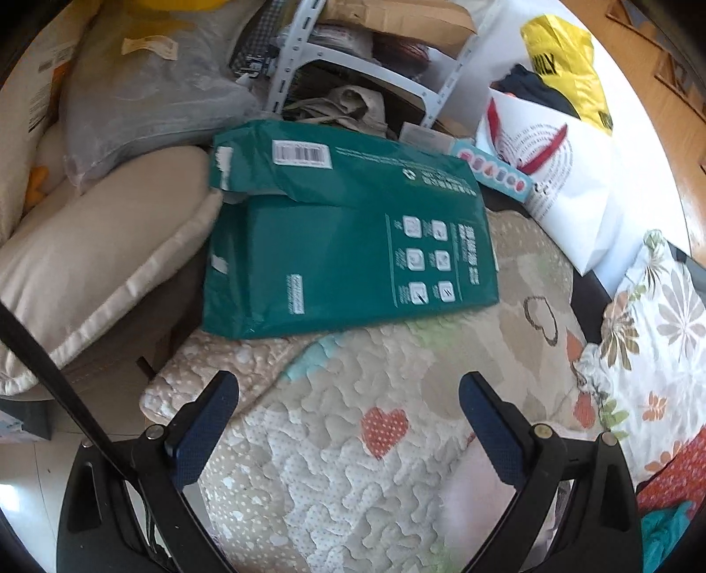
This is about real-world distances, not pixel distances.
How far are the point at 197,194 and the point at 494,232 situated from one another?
0.424 m

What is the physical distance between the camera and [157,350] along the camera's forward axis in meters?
0.160

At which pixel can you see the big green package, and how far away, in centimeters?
(344,247), 23.1 centimeters

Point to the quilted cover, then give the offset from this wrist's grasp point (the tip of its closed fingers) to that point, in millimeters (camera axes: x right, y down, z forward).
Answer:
(336, 463), offset (-10, 94, 48)

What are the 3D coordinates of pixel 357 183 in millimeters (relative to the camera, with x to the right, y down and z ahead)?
(8, -108, 245)

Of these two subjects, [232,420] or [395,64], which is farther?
[395,64]

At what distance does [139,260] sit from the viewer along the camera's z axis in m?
0.125

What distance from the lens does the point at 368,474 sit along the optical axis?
0.179 m

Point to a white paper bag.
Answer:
(569, 176)

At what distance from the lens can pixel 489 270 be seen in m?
0.315

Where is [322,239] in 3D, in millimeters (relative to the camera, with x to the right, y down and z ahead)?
(-23, -47, 223)

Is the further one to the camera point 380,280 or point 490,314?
point 490,314

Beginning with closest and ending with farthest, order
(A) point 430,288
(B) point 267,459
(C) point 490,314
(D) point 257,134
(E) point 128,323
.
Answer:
(E) point 128,323
(B) point 267,459
(D) point 257,134
(A) point 430,288
(C) point 490,314

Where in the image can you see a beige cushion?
[102, 273]

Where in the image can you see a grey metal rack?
(305,53)

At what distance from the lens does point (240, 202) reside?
0.205 m

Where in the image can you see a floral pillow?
[658,344]

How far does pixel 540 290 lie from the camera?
1.465 ft

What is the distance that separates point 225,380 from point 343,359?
14.2cm

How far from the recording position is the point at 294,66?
374 millimetres

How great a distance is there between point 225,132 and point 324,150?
0.100m

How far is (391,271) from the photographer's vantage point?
24.9 centimetres

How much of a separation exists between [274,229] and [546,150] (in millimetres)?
503
